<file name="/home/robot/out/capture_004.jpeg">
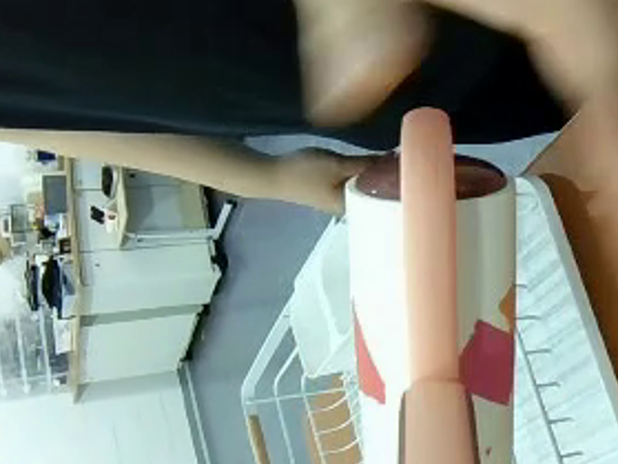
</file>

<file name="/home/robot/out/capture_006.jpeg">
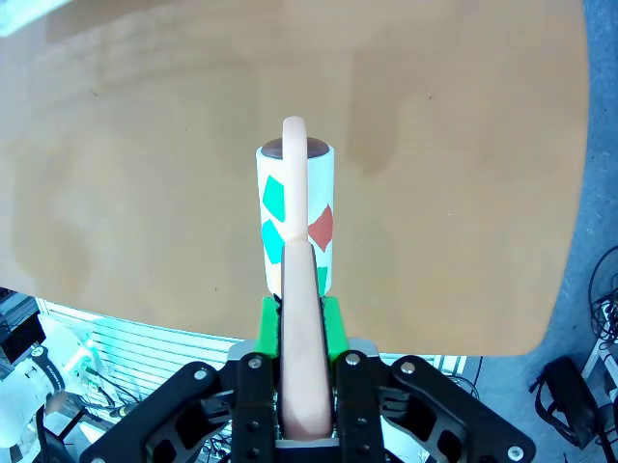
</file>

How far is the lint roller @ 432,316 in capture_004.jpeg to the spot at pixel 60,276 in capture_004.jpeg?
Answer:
539 cm
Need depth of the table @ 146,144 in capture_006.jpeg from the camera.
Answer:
Somewhere near 41 cm.
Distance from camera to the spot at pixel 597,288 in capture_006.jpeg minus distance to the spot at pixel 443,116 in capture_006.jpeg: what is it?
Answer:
It's 100 cm farther away.
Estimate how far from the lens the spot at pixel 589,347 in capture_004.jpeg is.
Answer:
51 cm.
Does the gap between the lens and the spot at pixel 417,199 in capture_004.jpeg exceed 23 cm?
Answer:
no
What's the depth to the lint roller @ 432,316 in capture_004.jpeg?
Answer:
It's roughly 17 cm from the lens.
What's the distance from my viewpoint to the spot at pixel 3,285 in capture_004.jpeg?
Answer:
613 cm, roughly.
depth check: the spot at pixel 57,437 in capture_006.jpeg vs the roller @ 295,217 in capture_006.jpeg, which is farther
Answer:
The spot at pixel 57,437 in capture_006.jpeg, it's more distant.
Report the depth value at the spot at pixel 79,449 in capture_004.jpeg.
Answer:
The depth is 560 cm.
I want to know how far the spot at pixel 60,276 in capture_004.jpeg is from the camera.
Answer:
Its depth is about 527 cm.
